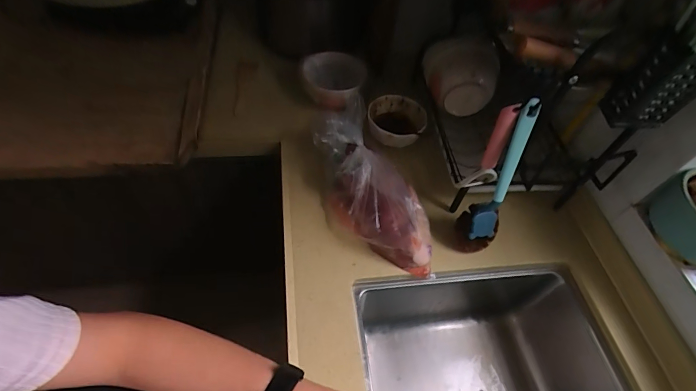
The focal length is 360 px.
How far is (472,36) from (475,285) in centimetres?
52.6

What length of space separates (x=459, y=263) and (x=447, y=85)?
376 millimetres

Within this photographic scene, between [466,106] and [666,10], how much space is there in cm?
35.3

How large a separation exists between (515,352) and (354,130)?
611 mm

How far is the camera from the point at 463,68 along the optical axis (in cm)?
74.2

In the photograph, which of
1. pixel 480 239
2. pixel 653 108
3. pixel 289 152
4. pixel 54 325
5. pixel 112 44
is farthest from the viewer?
pixel 112 44

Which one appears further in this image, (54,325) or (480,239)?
(480,239)

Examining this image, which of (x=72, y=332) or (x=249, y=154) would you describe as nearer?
(x=72, y=332)

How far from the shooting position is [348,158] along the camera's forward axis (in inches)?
26.90

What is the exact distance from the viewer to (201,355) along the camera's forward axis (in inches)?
12.71

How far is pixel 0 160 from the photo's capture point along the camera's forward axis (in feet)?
2.131

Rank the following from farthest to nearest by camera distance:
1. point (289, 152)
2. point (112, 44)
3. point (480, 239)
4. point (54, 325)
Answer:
point (112, 44)
point (289, 152)
point (480, 239)
point (54, 325)

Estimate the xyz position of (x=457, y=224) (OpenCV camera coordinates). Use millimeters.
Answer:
(197, 51, 649)

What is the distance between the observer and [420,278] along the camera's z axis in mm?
644

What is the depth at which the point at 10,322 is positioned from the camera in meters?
0.231

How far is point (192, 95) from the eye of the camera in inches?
29.69

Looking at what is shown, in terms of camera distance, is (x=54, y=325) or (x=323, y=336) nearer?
(x=54, y=325)

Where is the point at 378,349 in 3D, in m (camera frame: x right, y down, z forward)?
(0.064, 0.326, 0.767)

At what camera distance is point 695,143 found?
547mm

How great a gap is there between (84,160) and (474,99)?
0.788m

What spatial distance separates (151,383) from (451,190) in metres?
0.587

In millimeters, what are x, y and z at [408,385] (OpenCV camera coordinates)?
(124, 388, 740)

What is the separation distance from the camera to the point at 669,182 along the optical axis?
0.594 m
